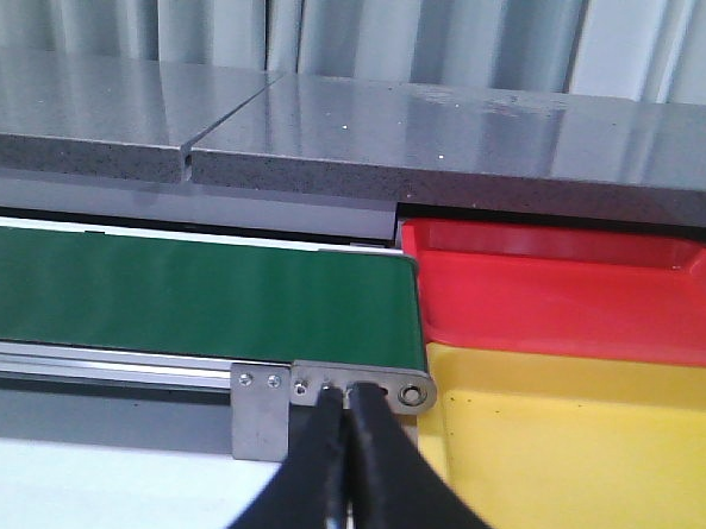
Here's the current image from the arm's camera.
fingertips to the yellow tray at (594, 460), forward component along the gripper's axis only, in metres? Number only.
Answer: 0.202
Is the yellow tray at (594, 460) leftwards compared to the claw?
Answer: no
